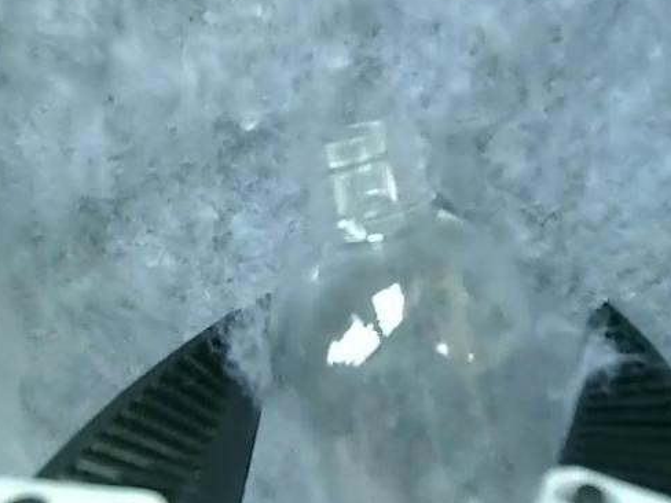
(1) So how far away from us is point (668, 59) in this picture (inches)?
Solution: Somewhere near 4.1 in.
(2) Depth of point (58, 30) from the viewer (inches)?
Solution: About 4.2 in.
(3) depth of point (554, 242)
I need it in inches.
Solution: Roughly 4.5 in.
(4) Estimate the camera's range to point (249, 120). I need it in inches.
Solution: I'd say 4.3 in.
